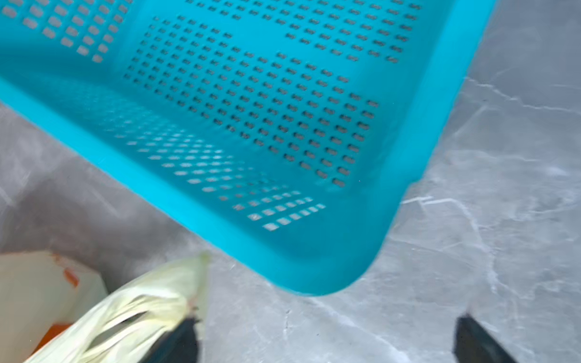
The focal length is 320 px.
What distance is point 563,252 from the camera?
0.608ft

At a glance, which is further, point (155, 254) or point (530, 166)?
point (155, 254)

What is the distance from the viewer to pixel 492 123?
0.682ft

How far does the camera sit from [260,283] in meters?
0.262

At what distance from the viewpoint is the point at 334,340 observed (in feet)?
0.768

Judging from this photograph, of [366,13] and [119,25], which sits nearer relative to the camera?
[366,13]

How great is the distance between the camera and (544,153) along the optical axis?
0.194 metres

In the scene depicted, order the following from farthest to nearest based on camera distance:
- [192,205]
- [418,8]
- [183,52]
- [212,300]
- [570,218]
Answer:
[183,52], [212,300], [418,8], [570,218], [192,205]

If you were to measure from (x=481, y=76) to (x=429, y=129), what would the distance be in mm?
119

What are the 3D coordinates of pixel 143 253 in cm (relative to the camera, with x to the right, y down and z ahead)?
(-12.7, 5.8, 30.9)

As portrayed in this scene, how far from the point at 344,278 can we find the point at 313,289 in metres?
0.014

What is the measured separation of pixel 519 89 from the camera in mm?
203

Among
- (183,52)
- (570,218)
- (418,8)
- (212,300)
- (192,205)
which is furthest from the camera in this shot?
(183,52)

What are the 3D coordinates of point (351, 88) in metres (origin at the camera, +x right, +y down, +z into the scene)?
(0.050, -0.070, 0.251)

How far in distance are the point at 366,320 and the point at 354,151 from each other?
0.370 ft

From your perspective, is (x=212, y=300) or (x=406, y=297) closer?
(x=406, y=297)

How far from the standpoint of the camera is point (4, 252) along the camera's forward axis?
14.88 inches

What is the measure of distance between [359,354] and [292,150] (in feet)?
0.482

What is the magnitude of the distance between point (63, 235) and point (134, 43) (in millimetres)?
193

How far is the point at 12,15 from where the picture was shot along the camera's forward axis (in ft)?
0.965

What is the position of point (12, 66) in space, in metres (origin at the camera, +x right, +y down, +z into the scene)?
(-0.215, -0.085, 0.273)

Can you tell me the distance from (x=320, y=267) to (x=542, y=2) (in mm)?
236

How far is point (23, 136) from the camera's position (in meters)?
0.398
